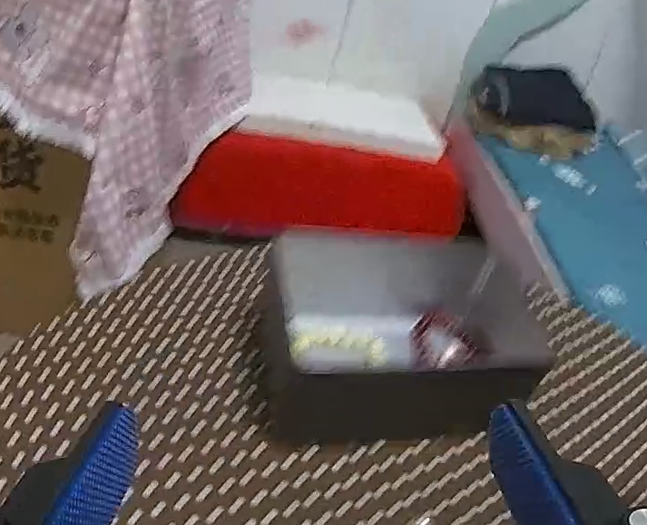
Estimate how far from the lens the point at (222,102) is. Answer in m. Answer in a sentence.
The image puts the point at (222,102) at a depth of 1.27 meters.
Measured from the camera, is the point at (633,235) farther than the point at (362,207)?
Nope
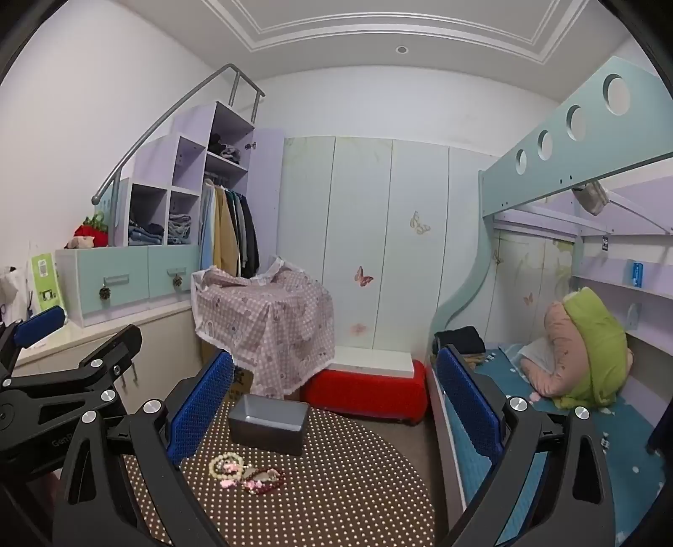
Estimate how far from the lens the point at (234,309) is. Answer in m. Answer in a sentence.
The image puts the point at (234,309) at a depth of 1.11 meters.
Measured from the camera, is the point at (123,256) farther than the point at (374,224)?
Nope
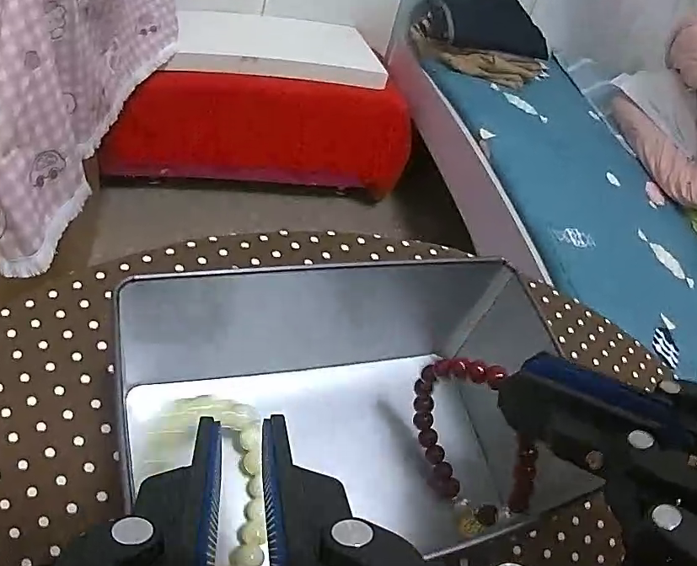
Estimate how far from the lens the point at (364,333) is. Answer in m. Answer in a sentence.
The image puts the point at (364,333) at a depth of 0.20 meters.
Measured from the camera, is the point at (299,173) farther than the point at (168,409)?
Yep
